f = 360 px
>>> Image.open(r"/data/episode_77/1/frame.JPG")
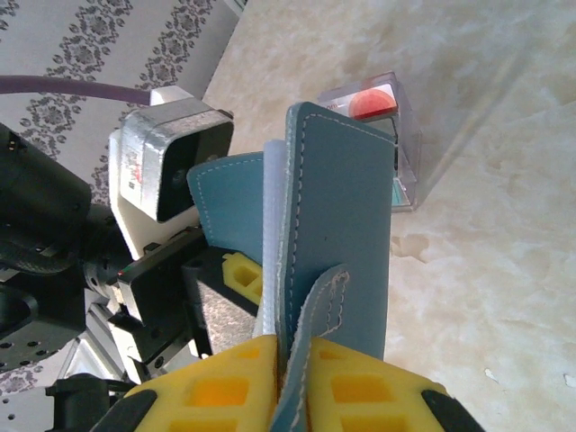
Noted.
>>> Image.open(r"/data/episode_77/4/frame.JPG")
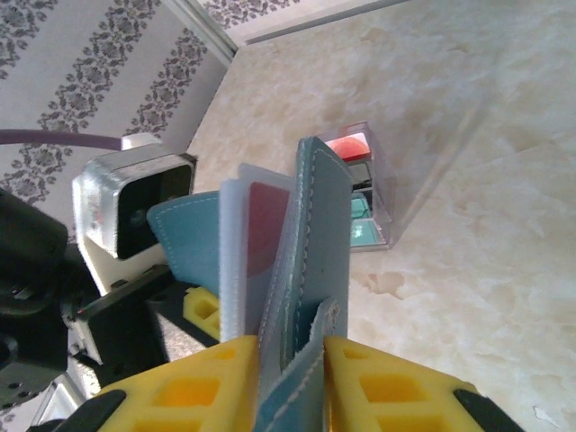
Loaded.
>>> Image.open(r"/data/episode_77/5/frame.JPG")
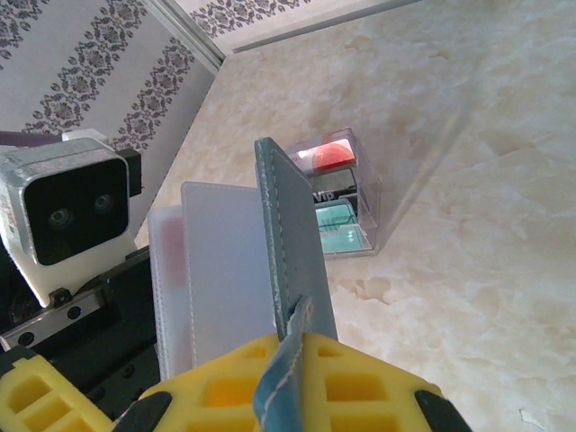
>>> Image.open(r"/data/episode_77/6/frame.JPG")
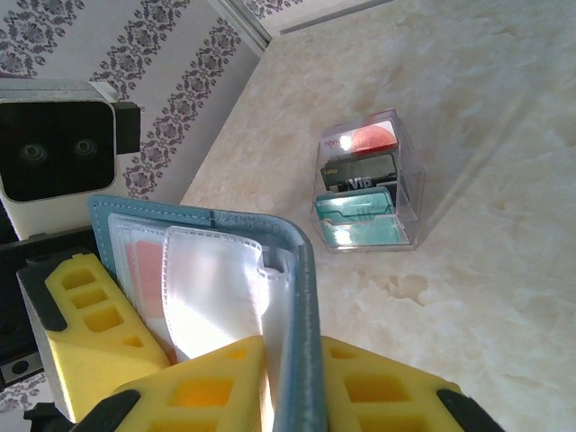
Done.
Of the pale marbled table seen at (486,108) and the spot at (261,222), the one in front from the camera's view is the spot at (261,222).
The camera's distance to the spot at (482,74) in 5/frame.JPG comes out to 40 cm.
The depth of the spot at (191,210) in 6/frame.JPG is 10 cm.
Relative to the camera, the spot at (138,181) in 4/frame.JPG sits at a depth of 15 cm.
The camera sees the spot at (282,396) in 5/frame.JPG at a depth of 6 cm.
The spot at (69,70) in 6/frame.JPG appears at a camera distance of 61 cm.
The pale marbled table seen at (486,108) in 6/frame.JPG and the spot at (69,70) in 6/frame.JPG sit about 65 cm from each other.
